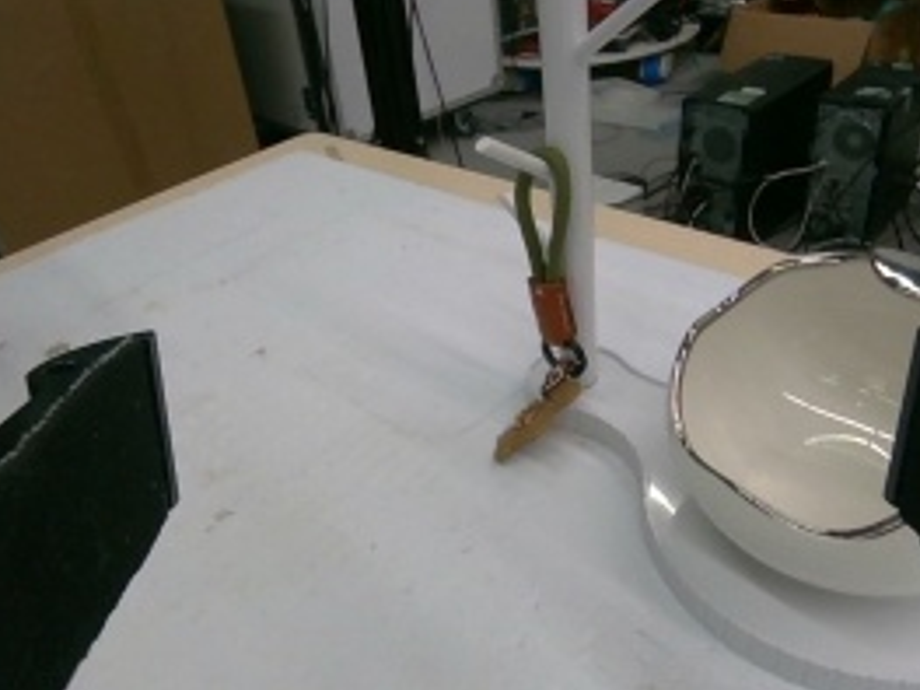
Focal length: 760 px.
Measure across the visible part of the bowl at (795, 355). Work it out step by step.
True span: about 12.9 cm
Edges: (782, 570), (892, 252)
Apparent span = sqrt((892 - 782)^2 + (570 - 252)^2) = 336 px
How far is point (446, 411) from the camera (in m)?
0.430
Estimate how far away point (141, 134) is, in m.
1.920
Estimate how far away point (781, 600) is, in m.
0.290
